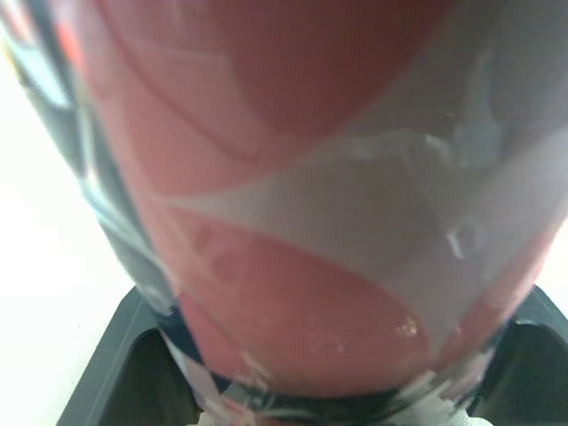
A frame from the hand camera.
depth from camera for the spot at pixel (x=544, y=80)
I need it in inches. Leave out the unit.
Answer: 2
Depth-wise, the spot at pixel (x=442, y=83) or the spot at pixel (x=548, y=299): which comes first?
Answer: spot at pixel (x=442, y=83)
Tell me the distance from the viewpoint to the spot at pixel (x=280, y=246). I need it in inches. Leave out the unit.
Answer: 2
How far is the spot at pixel (x=185, y=246) from me, looking through this camera? I need it in inches. Leave out the unit.
Answer: 2
How far does the spot at pixel (x=198, y=186) lie from the point of view of this shot? I need it in inches. Leave out the unit.
Answer: 2
How far is the spot at pixel (x=185, y=246) to the spot at pixel (x=544, y=80)? I need it in inches. Leave out the unit.
Answer: 2
